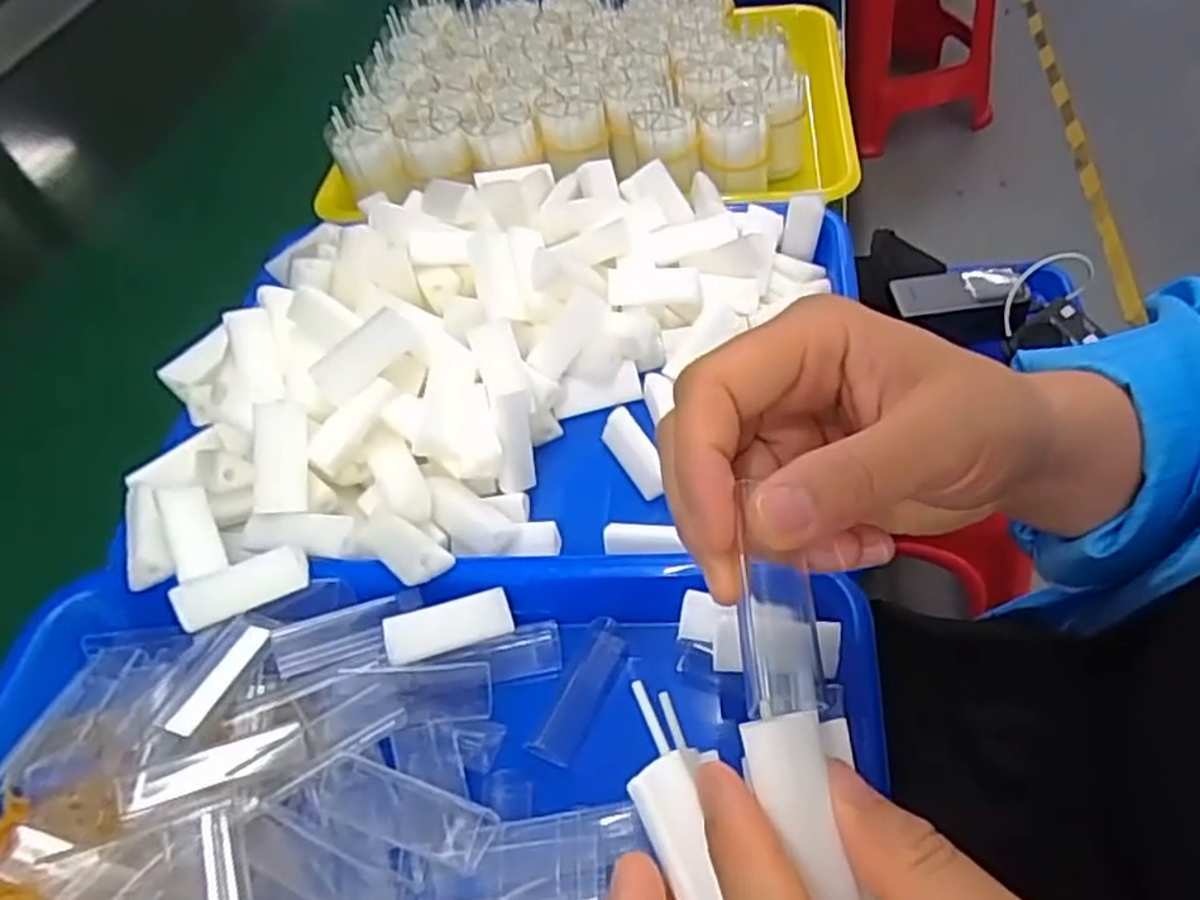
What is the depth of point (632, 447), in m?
0.378
